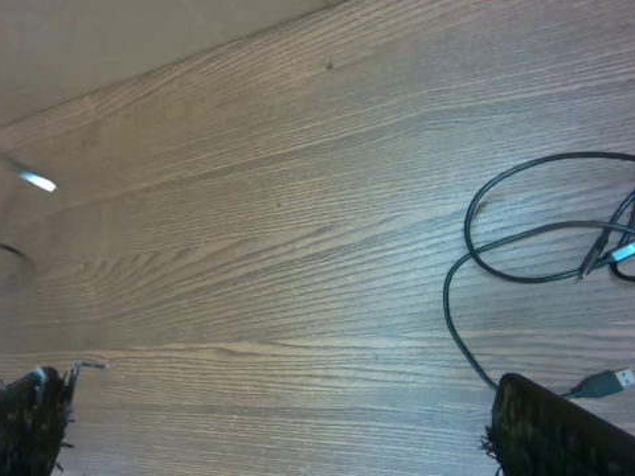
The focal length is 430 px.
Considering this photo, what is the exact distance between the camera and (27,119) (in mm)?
664

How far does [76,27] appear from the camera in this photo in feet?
1.566

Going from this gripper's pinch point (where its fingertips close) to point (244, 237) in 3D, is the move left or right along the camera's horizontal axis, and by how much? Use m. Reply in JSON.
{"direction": "left", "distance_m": 0.081}

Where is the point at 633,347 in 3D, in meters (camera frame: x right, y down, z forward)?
(0.262, 0.091, 0.374)

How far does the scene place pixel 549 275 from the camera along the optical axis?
0.398 meters

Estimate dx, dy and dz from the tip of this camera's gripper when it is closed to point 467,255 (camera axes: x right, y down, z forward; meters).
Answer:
(0.149, -0.017, 0.325)

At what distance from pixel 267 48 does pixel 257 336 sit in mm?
347

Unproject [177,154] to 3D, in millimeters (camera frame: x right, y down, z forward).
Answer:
(-184, -111, 552)

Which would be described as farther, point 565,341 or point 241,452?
point 241,452

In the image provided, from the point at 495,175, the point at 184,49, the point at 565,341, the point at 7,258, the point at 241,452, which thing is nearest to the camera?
the point at 565,341

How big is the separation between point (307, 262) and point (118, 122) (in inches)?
13.96

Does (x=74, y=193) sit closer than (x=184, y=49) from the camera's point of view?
No

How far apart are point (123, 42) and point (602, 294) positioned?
583 mm

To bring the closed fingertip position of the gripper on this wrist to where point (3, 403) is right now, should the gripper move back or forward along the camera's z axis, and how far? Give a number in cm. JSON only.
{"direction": "back", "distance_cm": 2.5}

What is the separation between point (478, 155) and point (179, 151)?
36.1 centimetres

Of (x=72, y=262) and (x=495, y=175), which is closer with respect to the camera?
(x=495, y=175)

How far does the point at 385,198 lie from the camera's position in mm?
455

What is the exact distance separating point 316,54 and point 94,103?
35.1cm

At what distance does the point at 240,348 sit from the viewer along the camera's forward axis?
49.6cm

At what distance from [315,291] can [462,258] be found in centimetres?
15.4

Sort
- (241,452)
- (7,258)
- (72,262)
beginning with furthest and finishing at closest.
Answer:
1. (7,258)
2. (72,262)
3. (241,452)

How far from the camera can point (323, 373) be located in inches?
18.12

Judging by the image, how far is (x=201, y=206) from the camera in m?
0.531

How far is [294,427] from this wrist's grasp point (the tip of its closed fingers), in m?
0.409

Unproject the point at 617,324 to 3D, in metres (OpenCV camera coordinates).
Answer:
(0.253, 0.073, 0.379)

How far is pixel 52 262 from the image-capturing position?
0.614 meters

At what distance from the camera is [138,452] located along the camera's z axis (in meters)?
0.531
